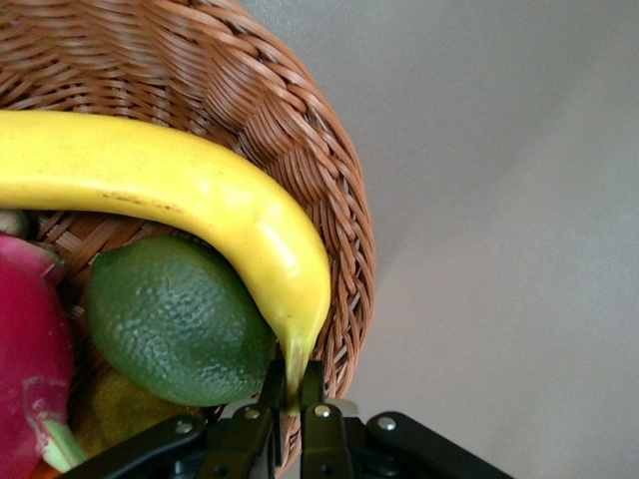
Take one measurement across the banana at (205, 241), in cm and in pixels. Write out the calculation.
True span ≈ 12.7 cm
Edge pixels: (19, 111), (322, 322)
Apparent span = √((322 - 19)² + (322 - 111)²) = 369 px
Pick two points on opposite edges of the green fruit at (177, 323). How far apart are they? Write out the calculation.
True span ≈ 5.3 cm
Edge pixels: (111, 363), (243, 284)
Apparent span = √((243 - 111)² + (363 - 284)²) = 154 px
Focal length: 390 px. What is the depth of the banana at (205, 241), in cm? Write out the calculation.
Depth = focal length × true span / apparent span = 390 × 12.7 / 369 = 13.4 cm
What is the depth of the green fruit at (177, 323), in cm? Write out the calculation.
Depth = focal length × true span / apparent span = 390 × 5.3 / 154 = 13.4 cm
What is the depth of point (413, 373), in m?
0.25
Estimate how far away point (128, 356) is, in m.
0.13
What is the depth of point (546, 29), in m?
0.22
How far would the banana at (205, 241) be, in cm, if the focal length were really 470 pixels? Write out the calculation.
Depth = focal length × true span / apparent span = 470 × 12.7 / 369 = 16.2 cm
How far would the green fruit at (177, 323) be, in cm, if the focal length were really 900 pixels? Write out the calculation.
Depth = focal length × true span / apparent span = 900 × 5.3 / 154 = 31.0 cm
